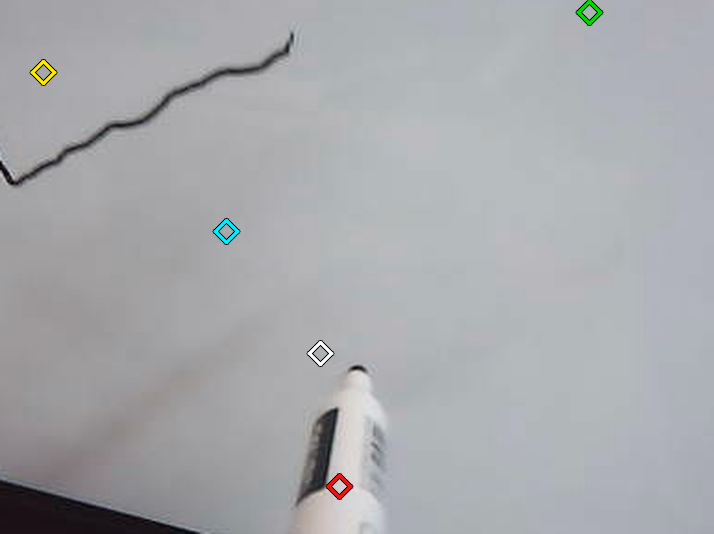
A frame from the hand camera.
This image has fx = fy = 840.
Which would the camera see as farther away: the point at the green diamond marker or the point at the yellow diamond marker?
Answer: the point at the yellow diamond marker
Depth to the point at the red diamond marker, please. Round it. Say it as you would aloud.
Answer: twelve centimetres
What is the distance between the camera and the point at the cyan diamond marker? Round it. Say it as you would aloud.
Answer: thirty-one centimetres
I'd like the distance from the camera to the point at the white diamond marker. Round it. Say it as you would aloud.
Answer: thirty-three centimetres
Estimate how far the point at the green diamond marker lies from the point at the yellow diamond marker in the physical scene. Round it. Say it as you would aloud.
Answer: nineteen centimetres
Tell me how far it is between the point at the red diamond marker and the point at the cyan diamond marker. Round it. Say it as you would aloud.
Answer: twenty centimetres
